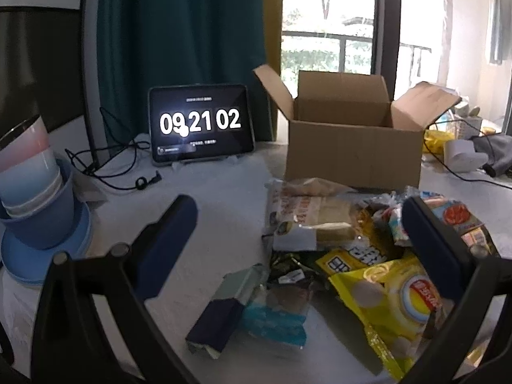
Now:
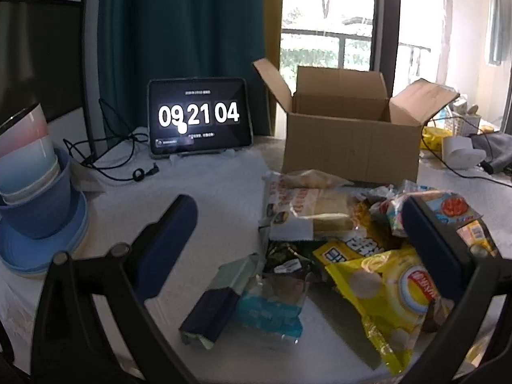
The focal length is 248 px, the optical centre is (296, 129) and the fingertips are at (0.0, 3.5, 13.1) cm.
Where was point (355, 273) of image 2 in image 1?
[358, 283]
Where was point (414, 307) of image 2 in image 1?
[415, 316]
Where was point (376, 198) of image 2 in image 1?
[379, 205]
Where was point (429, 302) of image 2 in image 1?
[430, 311]
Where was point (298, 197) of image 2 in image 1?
[301, 206]
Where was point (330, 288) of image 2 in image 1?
[333, 297]
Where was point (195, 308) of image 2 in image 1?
[201, 317]
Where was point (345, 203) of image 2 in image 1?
[348, 211]
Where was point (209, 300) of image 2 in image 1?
[215, 311]
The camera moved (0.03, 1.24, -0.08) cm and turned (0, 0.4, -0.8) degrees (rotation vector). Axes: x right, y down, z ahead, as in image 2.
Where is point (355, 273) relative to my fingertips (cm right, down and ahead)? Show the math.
Same point in image 1: (358, 283)
Lens distortion: too large to triangulate
Estimated depth ~ 18.9 cm
Right of the camera ~ 5.2 cm
Down from the camera ~ 12.8 cm
From the fingertips = (right, down, depth) - fingertips = (5.2, 12.8, 18.9) - (0.0, 3.5, 13.1) = (5.2, 9.3, 5.8) cm
Would the fingertips close on that exact spot? no
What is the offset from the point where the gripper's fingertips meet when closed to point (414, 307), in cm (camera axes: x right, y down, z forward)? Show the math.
Same point in image 1: (415, 316)
Lens distortion: too large to triangulate
Estimated depth ~ 14.7 cm
Right of the camera ~ 9.7 cm
Down from the camera ~ 14.7 cm
From the fingertips = (right, down, depth) - fingertips = (9.7, 14.7, 14.7) - (0.0, 3.5, 13.1) = (9.7, 11.2, 1.6) cm
Would the fingertips close on that exact spot? no
